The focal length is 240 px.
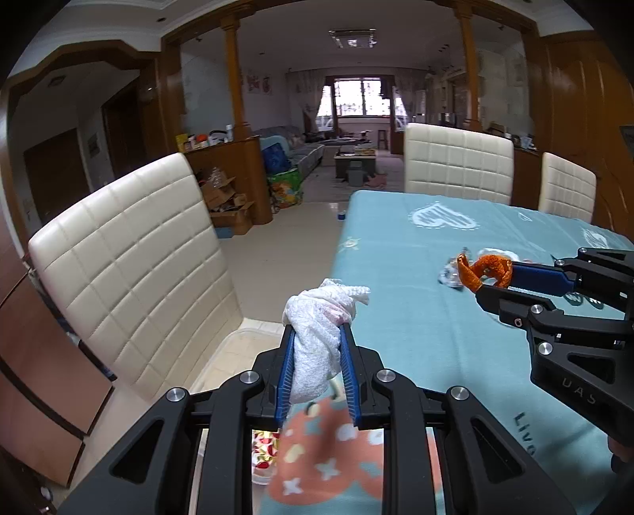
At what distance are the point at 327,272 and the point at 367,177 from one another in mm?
2066

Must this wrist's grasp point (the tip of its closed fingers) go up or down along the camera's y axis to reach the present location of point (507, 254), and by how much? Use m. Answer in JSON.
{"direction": "up", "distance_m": 0.057}

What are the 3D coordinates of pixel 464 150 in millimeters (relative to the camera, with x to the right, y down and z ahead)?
(468, -378, 602)

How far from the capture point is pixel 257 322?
70.3 centimetres

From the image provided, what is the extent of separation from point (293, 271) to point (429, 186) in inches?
45.54

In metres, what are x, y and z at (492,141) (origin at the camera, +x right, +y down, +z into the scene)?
(0.569, -0.416, 0.555)

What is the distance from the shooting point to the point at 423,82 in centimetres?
387.6

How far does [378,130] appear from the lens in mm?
5001

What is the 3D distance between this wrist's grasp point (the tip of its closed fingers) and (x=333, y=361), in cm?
2.5

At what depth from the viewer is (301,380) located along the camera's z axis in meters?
0.10

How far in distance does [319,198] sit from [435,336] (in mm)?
2750

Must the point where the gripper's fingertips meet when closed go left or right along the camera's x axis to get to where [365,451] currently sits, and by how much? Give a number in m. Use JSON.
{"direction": "right", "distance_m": 0.039}

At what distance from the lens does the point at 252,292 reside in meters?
1.54

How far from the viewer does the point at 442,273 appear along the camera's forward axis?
12.58 inches

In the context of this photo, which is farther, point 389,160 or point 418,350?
point 389,160

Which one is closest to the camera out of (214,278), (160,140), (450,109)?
(214,278)

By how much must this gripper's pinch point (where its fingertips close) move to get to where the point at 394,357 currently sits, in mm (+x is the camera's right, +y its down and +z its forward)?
(79, 55, 97)

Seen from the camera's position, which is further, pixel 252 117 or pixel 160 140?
pixel 252 117

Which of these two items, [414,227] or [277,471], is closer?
[277,471]

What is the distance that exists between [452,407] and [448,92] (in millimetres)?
4938

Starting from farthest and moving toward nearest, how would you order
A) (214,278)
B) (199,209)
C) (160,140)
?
1. (160,140)
2. (214,278)
3. (199,209)

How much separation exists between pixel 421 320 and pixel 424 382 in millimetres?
83

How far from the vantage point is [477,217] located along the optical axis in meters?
0.48

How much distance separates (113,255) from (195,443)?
40.4cm

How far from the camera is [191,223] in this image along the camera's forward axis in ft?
1.55

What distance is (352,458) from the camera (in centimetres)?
14.9

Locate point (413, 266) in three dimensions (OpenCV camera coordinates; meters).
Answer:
(0.145, -0.005, 0.350)
